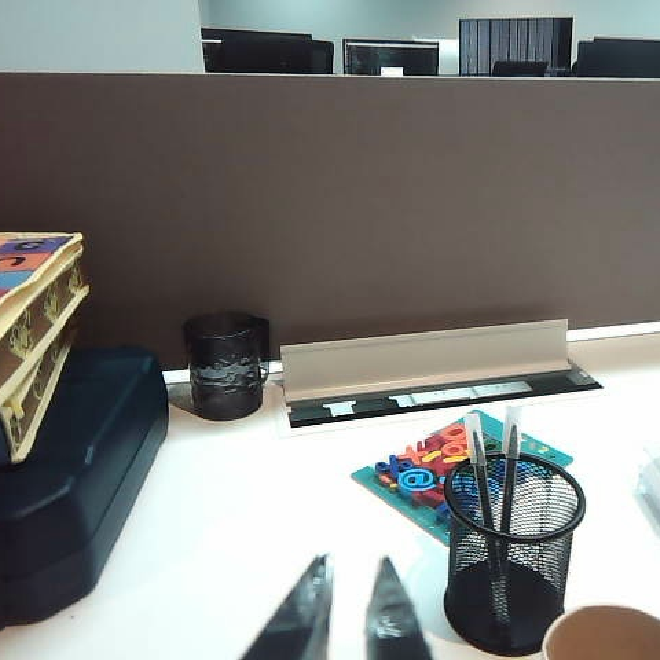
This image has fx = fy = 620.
Prompt: how wide would u say the black mug at pixel [226, 363] is
(in millimetres) No need to be exact. Answer in JSON.
Response: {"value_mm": 78}

Prompt: how long is the thing, the black mug at pixel [226, 363]
(in millimetres) No need to be exact. Answer in JSON.
Response: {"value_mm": 118}

Prompt: Which one is less deep in the scene, the pen container at pixel [510, 552] or the black mug at pixel [226, 363]? Answer in JSON.
Response: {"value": "pen container"}

